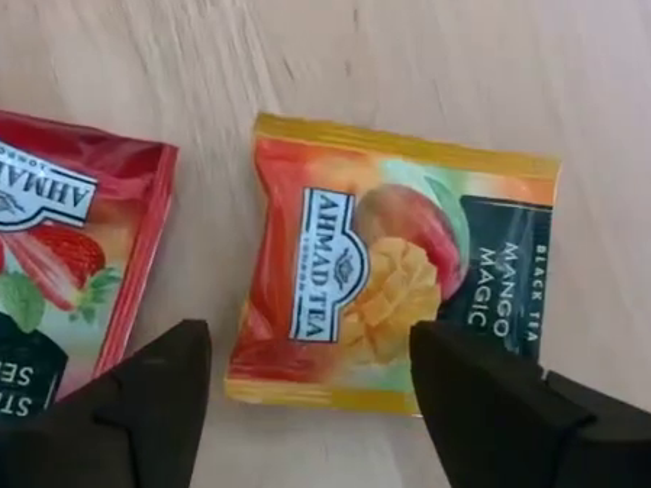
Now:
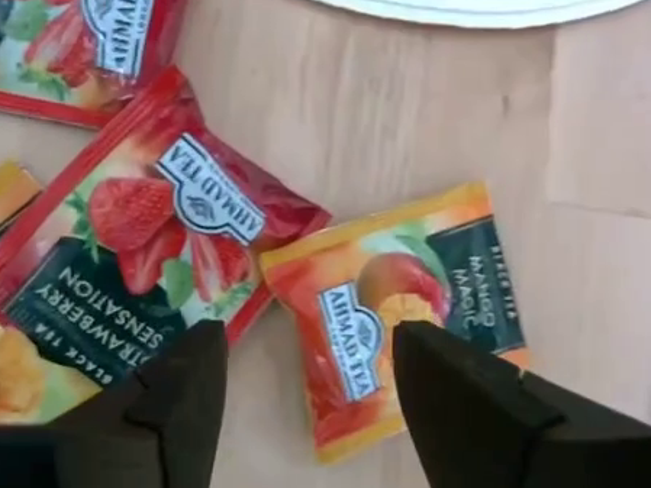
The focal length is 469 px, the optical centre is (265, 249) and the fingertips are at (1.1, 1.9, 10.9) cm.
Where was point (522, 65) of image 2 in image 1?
out of view
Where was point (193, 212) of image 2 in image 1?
out of view
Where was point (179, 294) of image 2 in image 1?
[27, 313]
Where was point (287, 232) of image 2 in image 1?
[131, 189]
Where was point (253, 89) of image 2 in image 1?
[14, 26]
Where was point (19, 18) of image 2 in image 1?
out of view
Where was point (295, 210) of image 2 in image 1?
[130, 158]
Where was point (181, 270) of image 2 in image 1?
[16, 283]
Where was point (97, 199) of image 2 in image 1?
out of view
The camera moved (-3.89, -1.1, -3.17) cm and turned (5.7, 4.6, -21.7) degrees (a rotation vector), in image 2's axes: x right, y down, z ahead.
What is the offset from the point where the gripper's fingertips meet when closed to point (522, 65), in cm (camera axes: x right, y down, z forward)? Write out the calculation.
In image 1: out of view, so can't triangulate
Depth ≈ 15.5 cm
Right of the camera ≈ 8.6 cm
Down from the camera ≈ -6.2 cm
Offset = (right, down, depth) - fingertips = (8.6, -6.2, 15.5) - (1.1, 1.9, 10.9) = (7.5, -8.1, 4.6) cm
Would closing now pinch that exact spot? no
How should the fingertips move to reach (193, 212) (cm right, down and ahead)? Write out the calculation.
In image 1: out of view, so can't triangulate
Depth ≈ 12.3 cm
Right of the camera = (x - centre x) * depth / focal length = (193 - 265) * 12.3 / 469 = -1.9 cm
Down from the camera = (y - centre y) * depth / focal length = (212 - 249) * 12.3 / 469 = -1.0 cm
Offset = (right, down, depth) - fingertips = (-1.9, -1.0, 12.3) - (1.1, 1.9, 10.9) = (-3.0, -2.9, 1.4) cm
Would closing now pinch that exact spot? no
